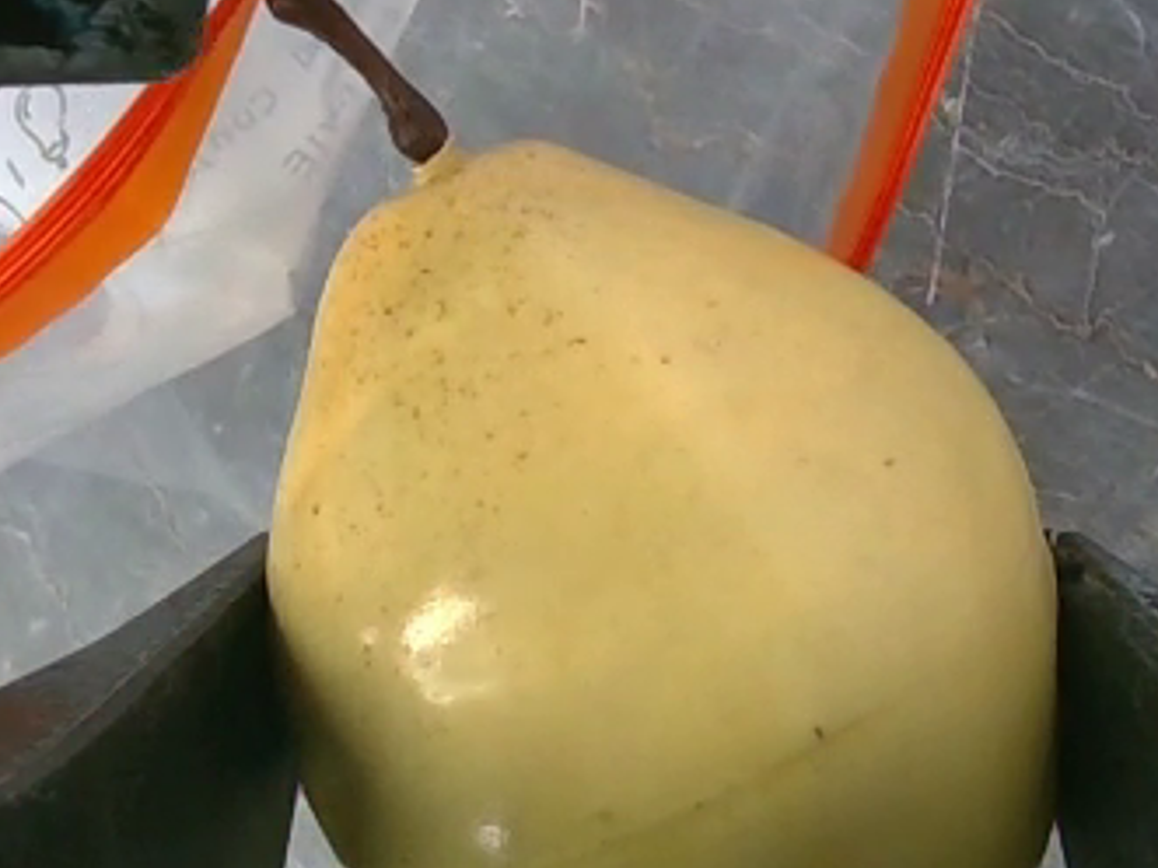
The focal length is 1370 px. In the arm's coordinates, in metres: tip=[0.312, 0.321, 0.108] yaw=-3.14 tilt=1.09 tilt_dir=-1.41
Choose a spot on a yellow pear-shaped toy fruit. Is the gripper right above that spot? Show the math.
Yellow pear-shaped toy fruit: at (666, 593)
Going straight down, the gripper lands at: (675, 550)
Error right in the image ≈ 0.013 m
Error up in the image ≈ -0.006 m
Image right, in the arm's axes = (cos(yaw), sin(yaw)) = (cos(-3.14), sin(-3.14)) = (-1.000, -0.002)
Image up, in the arm's axes = (-sin(yaw), cos(yaw)) = (0.002, -1.000)
Move = error right × image right + error up × image up = 0.013 × (-1.000, -0.002) + (-0.006) × (0.002, -1.000) = (-0.013, 0.006) m
Target = tip + move = (0.312, 0.321) + (-0.013, 0.006) = (0.299, 0.327) m
Length of the move = √((-0.013)² + 0.006²) = 0.014 m
Lined up (within 0.02 m)? 0.014 < 0.02, so yes
